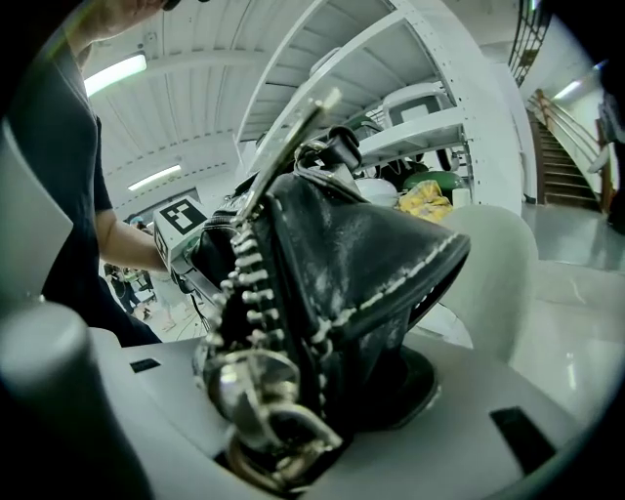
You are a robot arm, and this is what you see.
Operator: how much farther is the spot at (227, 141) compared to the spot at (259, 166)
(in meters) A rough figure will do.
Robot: 1.3
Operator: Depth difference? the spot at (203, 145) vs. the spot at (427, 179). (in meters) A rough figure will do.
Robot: 1.9
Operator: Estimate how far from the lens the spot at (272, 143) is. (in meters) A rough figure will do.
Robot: 1.1
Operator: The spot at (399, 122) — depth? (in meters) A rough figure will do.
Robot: 0.5
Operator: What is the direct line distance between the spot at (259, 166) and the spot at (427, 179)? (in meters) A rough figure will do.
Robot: 1.6
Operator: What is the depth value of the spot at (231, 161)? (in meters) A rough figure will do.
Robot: 3.8
